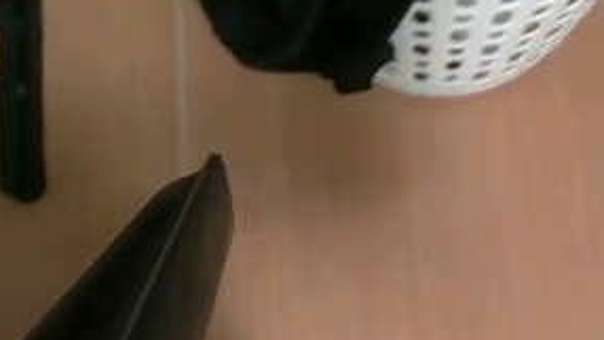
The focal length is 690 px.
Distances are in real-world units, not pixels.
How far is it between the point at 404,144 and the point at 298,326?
232mm

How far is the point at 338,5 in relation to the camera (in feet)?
1.66

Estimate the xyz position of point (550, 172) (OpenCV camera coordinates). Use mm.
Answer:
(278, 1, 745)

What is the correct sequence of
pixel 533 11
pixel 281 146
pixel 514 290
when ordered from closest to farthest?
pixel 533 11, pixel 514 290, pixel 281 146

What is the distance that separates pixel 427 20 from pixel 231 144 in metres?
0.31

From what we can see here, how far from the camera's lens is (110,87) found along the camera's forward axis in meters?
0.85

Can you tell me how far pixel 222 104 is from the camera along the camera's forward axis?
824mm

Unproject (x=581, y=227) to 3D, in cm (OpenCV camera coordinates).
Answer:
(30.7, 6.1, 72.1)

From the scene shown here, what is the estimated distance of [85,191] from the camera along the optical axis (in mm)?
816

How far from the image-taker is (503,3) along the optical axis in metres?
0.54

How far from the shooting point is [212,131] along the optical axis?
0.82 metres

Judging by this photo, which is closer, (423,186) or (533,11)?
(533,11)

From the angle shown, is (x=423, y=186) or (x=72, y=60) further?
(x=72, y=60)

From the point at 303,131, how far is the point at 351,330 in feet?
0.76

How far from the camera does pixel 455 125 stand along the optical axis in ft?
2.55

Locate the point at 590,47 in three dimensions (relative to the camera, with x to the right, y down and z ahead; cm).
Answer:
(33.9, -14.7, 78.2)

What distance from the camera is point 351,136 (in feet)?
2.59

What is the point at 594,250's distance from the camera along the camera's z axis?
71.0cm

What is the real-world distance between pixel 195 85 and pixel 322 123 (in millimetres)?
153

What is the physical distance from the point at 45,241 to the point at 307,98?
1.064 feet

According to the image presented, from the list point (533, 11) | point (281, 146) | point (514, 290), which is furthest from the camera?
point (281, 146)

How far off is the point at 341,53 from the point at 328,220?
25.4 centimetres

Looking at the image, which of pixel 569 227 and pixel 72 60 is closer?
pixel 569 227
